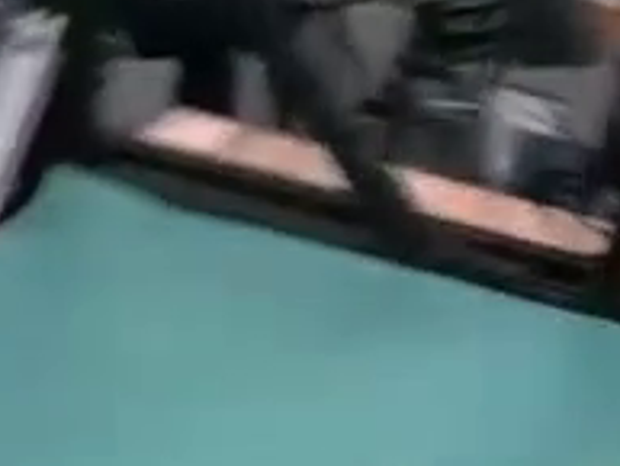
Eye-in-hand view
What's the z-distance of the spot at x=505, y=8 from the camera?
From the lens, the spot at x=505, y=8 is about 0.326 meters away.
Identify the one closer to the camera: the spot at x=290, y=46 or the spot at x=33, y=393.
The nearer to the camera, of the spot at x=290, y=46 and the spot at x=33, y=393, is the spot at x=33, y=393.
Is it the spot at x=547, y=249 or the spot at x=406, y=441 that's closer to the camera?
For the spot at x=547, y=249 versus the spot at x=406, y=441, closer to the camera is the spot at x=406, y=441.
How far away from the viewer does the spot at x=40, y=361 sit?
The range from the camera to the spot at x=40, y=361 is 0.498 meters.
